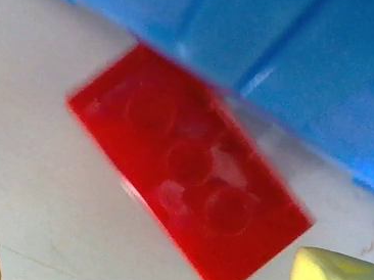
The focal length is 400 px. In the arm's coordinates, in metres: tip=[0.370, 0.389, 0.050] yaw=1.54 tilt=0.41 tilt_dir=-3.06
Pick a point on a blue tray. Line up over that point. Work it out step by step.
Blue tray: at (305, 20)
Going straight down, the gripper lands at: (150, 223)
Gap right in the image ≈ 0.023 m
Gap up in the image ≈ 0.050 m
Image right, in the arm's axes = (cos(yaw), sin(yaw)) = (cos(1.54), sin(1.54)) = (0.031, 1.000)
Image up, in the arm's axes = (-sin(yaw), cos(yaw)) = (-1.000, 0.031)
Move = gap right × image right + gap up × image up = 0.023 × (0.031, 1.000) + 0.050 × (-1.000, 0.031) = (-0.049, 0.025) m
Target = tip + move = (0.370, 0.389) + (-0.049, 0.025) = (0.321, 0.414) m
Distance to move = √((-0.049)² + 0.025²) = 0.055 m
Lined up already (within 0.02 m)? 0.055 ≥ 0.02, so no
